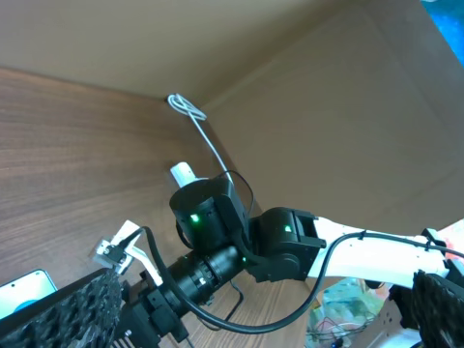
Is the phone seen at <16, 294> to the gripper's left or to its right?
left
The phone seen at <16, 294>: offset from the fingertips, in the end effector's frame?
26.0 centimetres to the left, 17.6 centimetres down and 15.8 centimetres forward
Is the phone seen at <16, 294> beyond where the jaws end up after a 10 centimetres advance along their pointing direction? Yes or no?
yes
